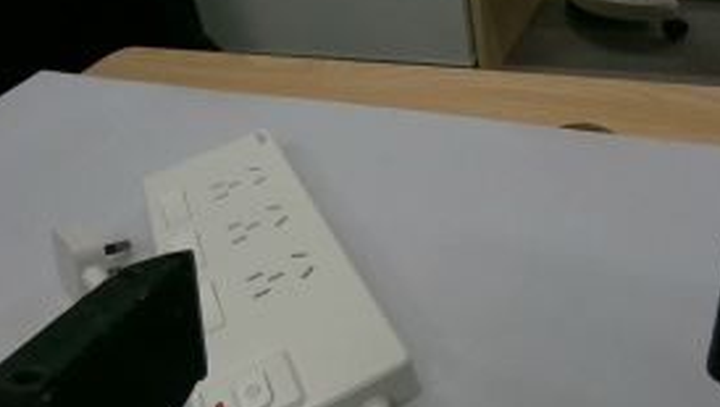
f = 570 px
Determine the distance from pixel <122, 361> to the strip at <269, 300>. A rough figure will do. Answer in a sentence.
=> The real-world distance between pixel <122, 361> and the strip at <269, 300> is approximately 0.19m.
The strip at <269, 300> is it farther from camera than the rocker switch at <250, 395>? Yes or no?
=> Yes.
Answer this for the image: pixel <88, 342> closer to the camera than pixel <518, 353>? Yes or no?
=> Yes.
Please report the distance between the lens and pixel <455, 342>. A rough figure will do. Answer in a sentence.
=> The range from the camera to pixel <455, 342> is 0.25m.
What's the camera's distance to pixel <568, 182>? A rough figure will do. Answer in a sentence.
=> Measured from the camera, pixel <568, 182> is 0.31m away.
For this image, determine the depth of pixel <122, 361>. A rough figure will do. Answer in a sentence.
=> The z-distance from the camera to pixel <122, 361> is 0.07m.
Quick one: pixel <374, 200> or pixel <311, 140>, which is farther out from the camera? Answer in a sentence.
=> Comparing pixel <311, 140> with pixel <374, 200>, the object at greater depth is pixel <311, 140>.
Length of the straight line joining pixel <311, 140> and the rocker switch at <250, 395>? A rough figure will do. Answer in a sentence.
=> The real-world distance between pixel <311, 140> and the rocker switch at <250, 395> is approximately 0.22m.
